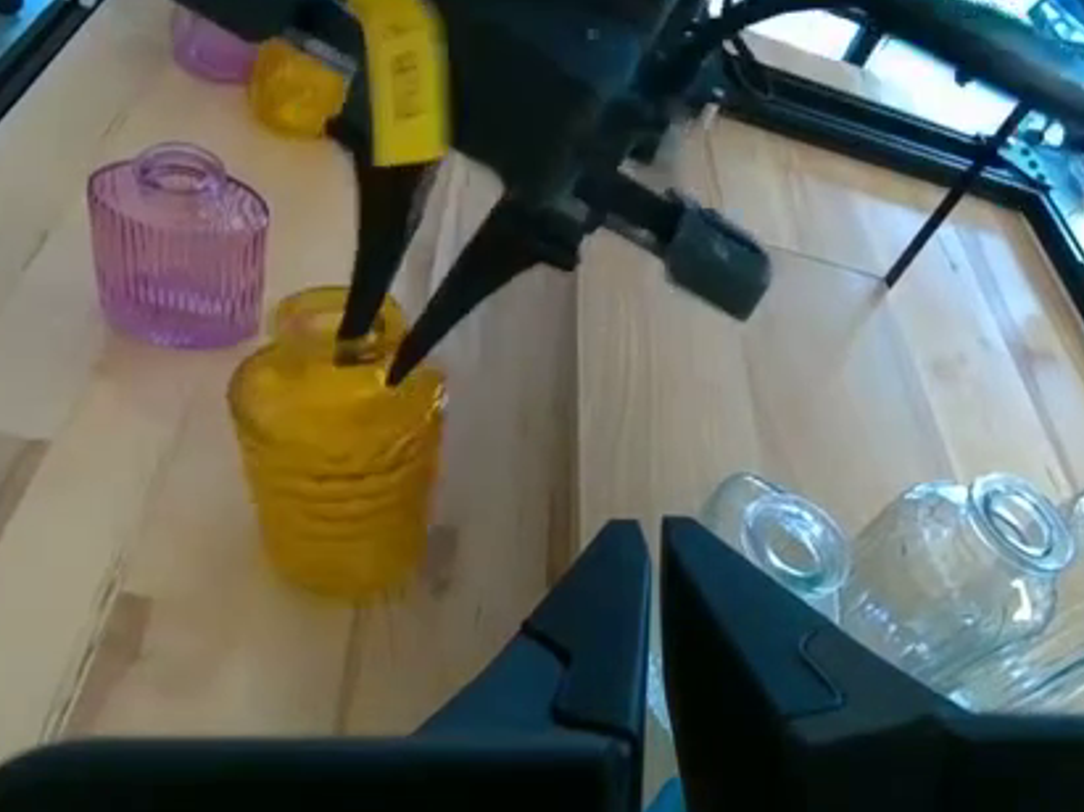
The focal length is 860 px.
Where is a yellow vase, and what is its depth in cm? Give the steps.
Pixel: (336, 465)
Endpoints: (241, 445), (439, 445)
Span in pixels = 439 − 241 = 198 px
Real span ≈ 6.4 cm
Depth = focal length × real span / span in pixels = 860 × 6.4 / 198 = 27.8 cm
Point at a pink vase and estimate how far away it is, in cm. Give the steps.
Pixel: (178, 251)
Endpoints: (179, 146), (179, 346)
Span in pixels = 346 − 146 = 200 px
Real span ≈ 8.6 cm
Depth = focal length × real span / span in pixels = 860 × 8.6 / 200 = 37.0 cm
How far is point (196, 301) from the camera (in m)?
0.366
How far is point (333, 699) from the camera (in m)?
0.304
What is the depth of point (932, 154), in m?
0.739
